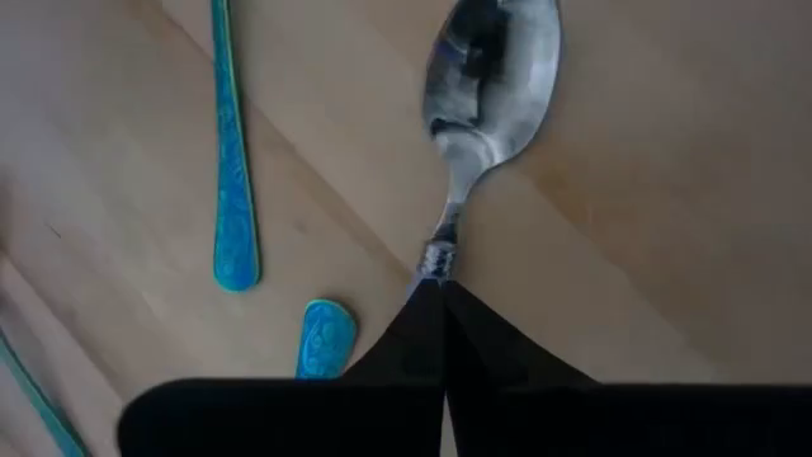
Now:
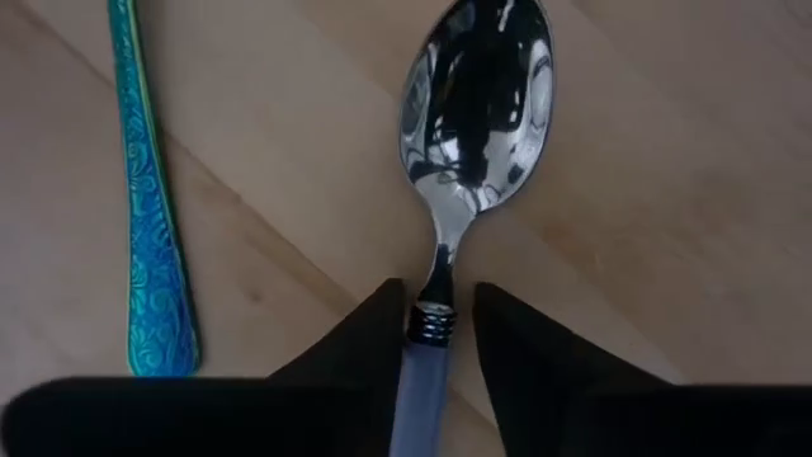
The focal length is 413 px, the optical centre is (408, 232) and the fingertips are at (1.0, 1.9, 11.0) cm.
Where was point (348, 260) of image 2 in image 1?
[377, 201]
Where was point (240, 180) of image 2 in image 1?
[297, 134]
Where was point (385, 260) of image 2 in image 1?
[406, 205]
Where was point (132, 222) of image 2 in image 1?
[220, 164]
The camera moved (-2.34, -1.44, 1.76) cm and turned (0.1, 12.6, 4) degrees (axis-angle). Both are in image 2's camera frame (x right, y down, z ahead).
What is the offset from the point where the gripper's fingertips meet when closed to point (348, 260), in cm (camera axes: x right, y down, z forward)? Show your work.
In image 1: (377, 201)
Lens distortion: small
Corrected for the turn = (377, 201) rotated by (-0.1, -12.6, -4) degrees = (280, 206)
Parallax in x = 280 - 348 = -68 px
Pixels from centre = 280 - 408 = -128 px
Depth = (focal length × move right - pixels from centre × move ahead) / parallax = (413 × (-2.34) - (-128) × 1.76) / (-68) = (-966.42 - (-225.28)) / (-68) = -741.14 / (-68) = 10.9 cm
Right of the camera = (x - centre x) × depth / focal length = (348 - 408) × 10.9 / 413 = -1.6 cm
Down from the camera = (y - centre y) × depth / focal length = (260 - 232) × 10.9 / 413 = 0.7 cm
From the fingertips = (right, down, depth) - fingertips = (-1.6, 0.7, 10.9) - (1.0, 1.9, 11.0) = (-2.6, -1.2, -0.1) cm
Between the fingers? maybe
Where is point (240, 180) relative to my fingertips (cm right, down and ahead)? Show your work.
In image 1: (297, 134)
Lens distortion: small
Corrected for the turn = (297, 134) rotated by (-0.1, -12.6, -4) degrees = (184, 138)
Parallax in x = 184 - 240 = -56 px
Pixels from centre = 184 - 408 = -224 px
Depth = (focal length × move right - pixels from centre × move ahead) / parallax = (413 × (-2.34) - (-224) × 1.76) / (-56) = (-966.42 - (-394.24)) / (-56) = -572.18 / (-56) = 10.2 cm
Right of the camera = (x - centre x) × depth / focal length = (240 - 408) × 10.2 / 413 = -4.1 cm
Down from the camera = (y - centre y) × depth / focal length = (180 - 232) × 10.2 / 413 = -1.3 cm
From the fingertips = (right, down, depth) - fingertips = (-4.1, -1.3, 10.2) - (1.0, 1.9, 11.0) = (-5.1, -3.2, -0.8) cm
Between the fingers? no
